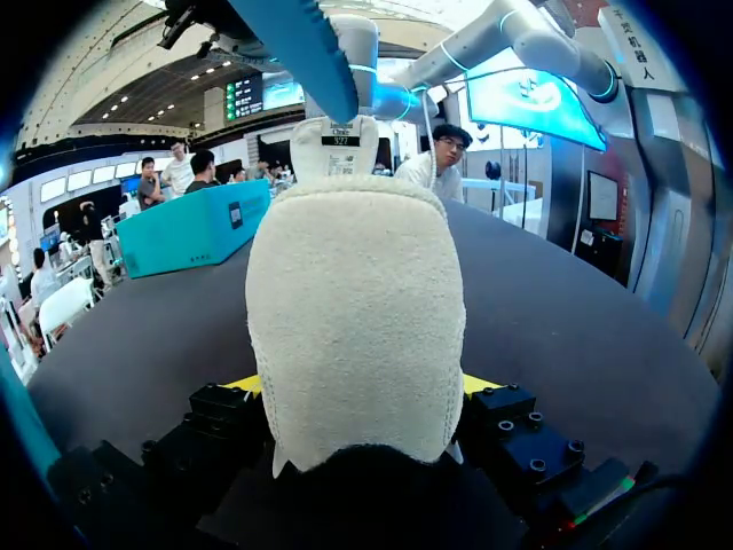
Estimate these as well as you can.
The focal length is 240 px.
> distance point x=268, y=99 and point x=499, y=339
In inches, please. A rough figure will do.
273 inches.
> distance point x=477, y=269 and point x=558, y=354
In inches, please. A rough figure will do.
7 inches.
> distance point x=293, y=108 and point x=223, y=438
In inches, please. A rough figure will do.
273 inches.
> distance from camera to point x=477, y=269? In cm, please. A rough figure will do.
29 centimetres.
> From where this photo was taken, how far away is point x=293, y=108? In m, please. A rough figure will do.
4.97 metres.
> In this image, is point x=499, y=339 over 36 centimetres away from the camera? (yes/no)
No.
